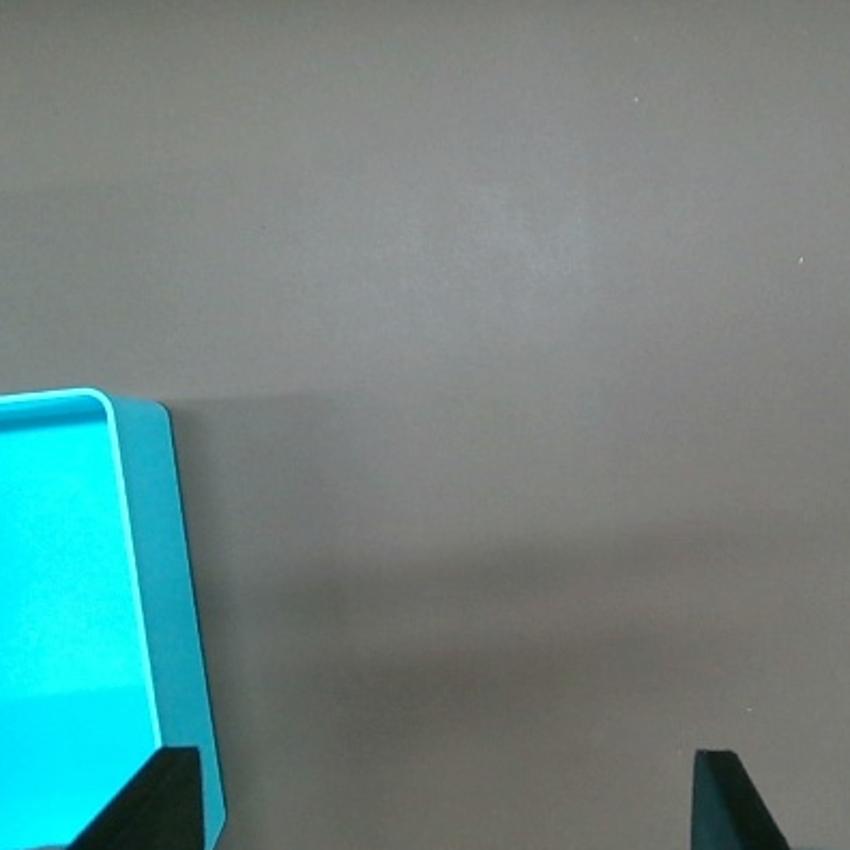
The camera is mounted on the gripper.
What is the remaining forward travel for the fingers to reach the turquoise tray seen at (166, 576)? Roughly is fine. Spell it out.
Thirty-four centimetres.
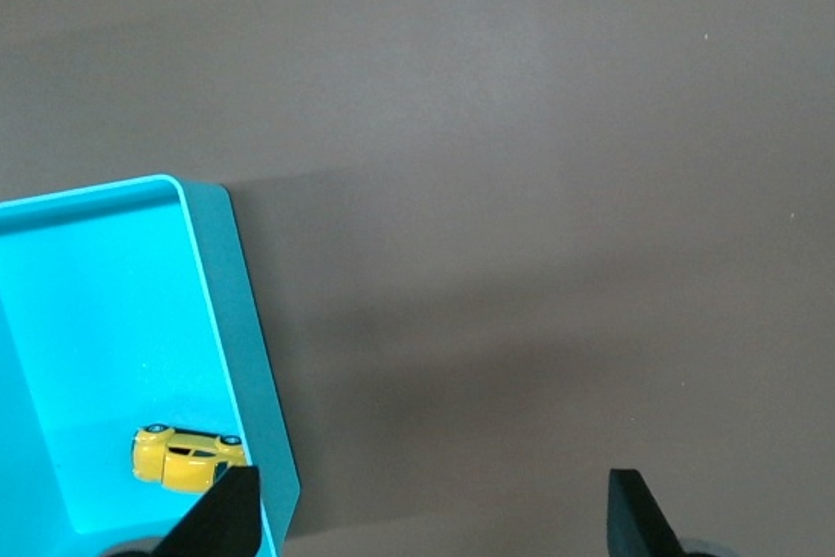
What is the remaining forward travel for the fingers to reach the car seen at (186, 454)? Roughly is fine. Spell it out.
Thirty-four centimetres.
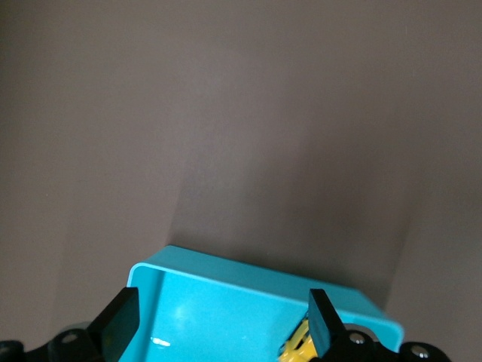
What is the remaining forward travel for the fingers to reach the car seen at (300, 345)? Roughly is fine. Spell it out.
Twenty-two centimetres.
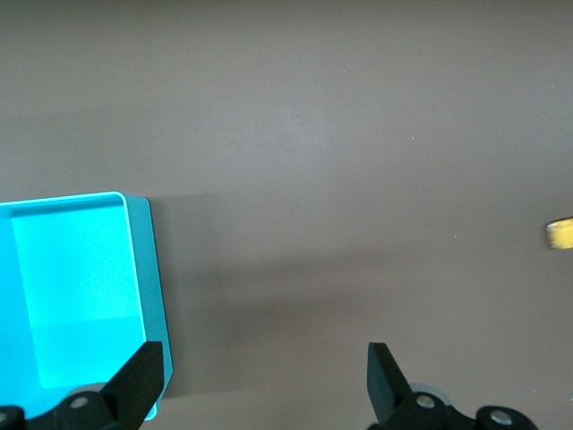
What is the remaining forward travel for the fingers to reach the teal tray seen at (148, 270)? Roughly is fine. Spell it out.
Thirty-four centimetres.
